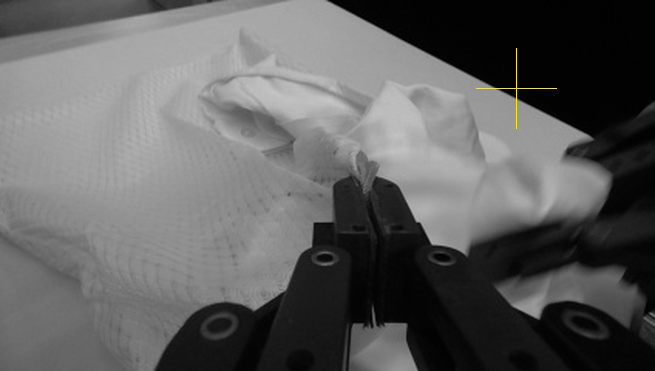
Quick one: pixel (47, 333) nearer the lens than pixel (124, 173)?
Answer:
yep
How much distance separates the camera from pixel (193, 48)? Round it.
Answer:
36 centimetres
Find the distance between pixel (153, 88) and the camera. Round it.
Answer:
30 centimetres
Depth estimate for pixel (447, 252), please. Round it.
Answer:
7 centimetres
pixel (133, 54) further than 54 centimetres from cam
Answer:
nope
